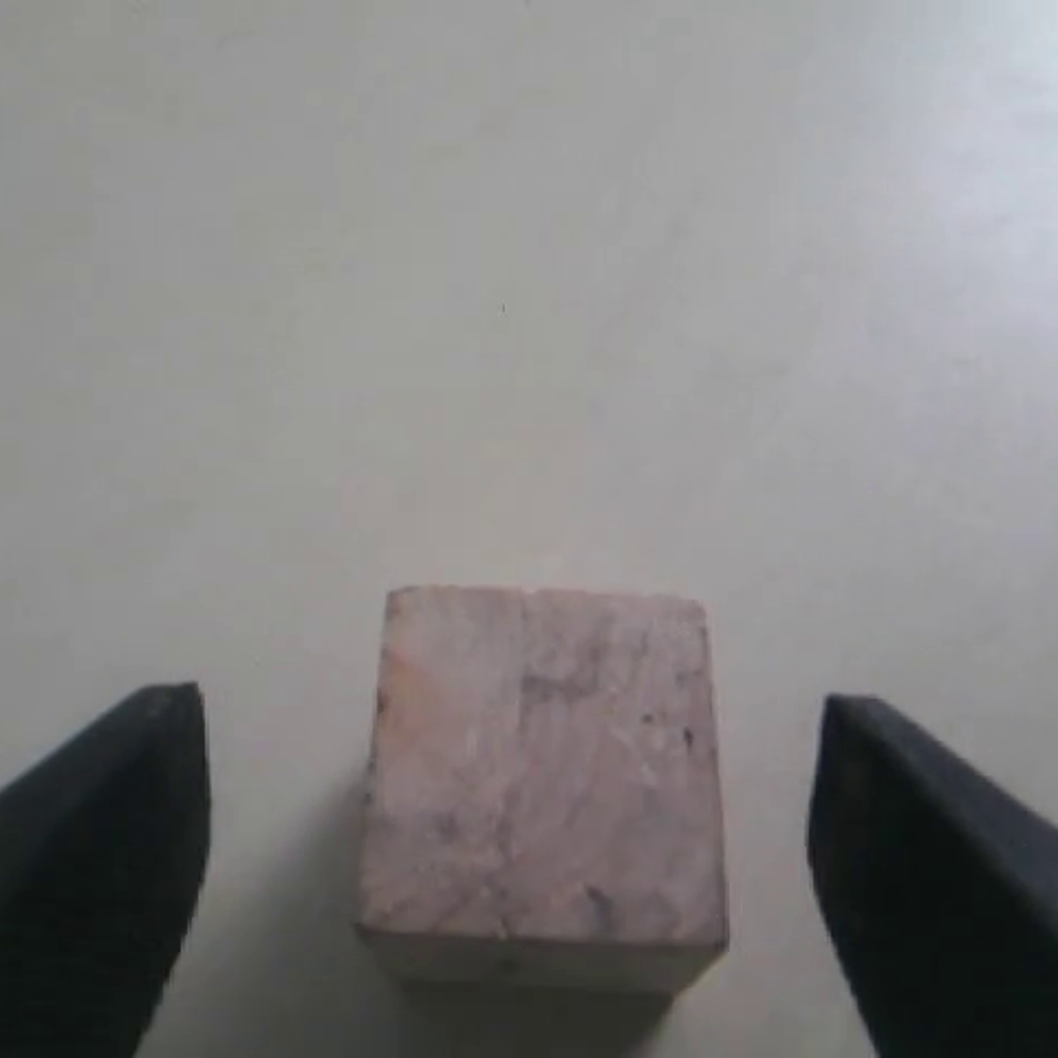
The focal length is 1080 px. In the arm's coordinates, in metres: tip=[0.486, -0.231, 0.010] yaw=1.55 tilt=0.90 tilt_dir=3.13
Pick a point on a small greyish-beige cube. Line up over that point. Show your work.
Small greyish-beige cube: pixel (543, 816)
Where the gripper would land: (527, 769)
Error right in the picture ≈ 0.002 m
Error up in the picture ≈ -0.005 m
Picture right, in the arm's axes = (cos(yaw), sin(yaw)) = (cos(1.55), sin(1.55)) = (0.021, 1.000)
Picture up, in the arm's axes = (-sin(yaw), cos(yaw)) = (-1.000, 0.021)
Move = error right × picture right + error up × picture up = 0.002 × (0.021, 1.000) + (-0.005) × (-1.000, 0.021) = (0.005, 0.002) m
Goal = tip + move = (0.486, -0.231) + (0.005, 0.002) = (0.491, -0.229) m
Distance to move = √(0.005² + 0.002²) = 0.005 m
Lined up before moving (within 0.02 m)? 0.005 < 0.02, so yes
